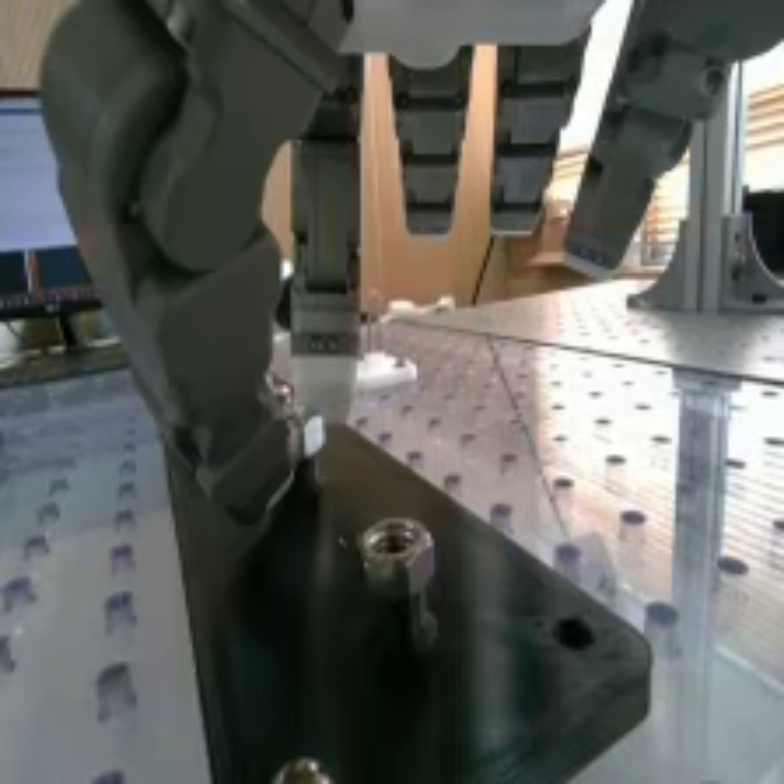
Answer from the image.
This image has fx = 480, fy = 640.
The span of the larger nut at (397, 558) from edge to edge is 0.01 meters.
